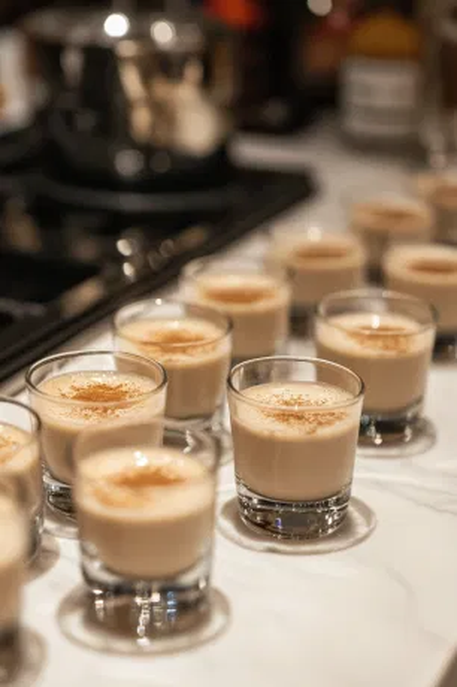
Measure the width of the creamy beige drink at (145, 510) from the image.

About 0.069 meters.

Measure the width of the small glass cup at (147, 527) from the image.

About 0.068 meters.

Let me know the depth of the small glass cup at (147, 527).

It's 0.917 meters away.

